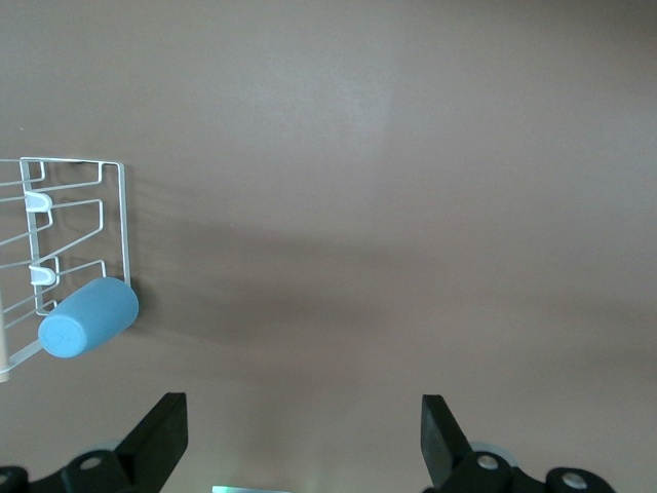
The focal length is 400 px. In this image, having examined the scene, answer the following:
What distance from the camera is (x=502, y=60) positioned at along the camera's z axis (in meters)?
0.53

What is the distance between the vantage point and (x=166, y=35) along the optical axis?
507 millimetres

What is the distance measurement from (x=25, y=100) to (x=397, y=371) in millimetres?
654

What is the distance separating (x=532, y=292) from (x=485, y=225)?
135 millimetres

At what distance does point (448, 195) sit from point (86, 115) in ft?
1.66

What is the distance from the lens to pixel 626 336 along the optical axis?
638 mm

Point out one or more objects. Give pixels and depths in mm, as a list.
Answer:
- cup [89,317]: 458 mm

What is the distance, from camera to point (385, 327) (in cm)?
61.9

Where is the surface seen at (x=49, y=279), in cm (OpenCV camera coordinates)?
(-30.6, 3.1, 42.8)

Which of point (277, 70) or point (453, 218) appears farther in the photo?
point (453, 218)

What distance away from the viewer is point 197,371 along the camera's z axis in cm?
62.6

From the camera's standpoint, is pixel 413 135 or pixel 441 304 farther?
pixel 441 304

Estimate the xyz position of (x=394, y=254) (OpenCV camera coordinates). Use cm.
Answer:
(9.3, 0.5, 59.0)

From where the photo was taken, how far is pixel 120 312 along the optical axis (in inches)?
20.17

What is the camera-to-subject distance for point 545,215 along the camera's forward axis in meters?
0.58

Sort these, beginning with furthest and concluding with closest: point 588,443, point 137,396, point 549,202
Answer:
point 588,443 → point 137,396 → point 549,202

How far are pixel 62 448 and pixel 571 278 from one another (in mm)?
863

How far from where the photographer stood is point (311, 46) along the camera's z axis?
517 mm
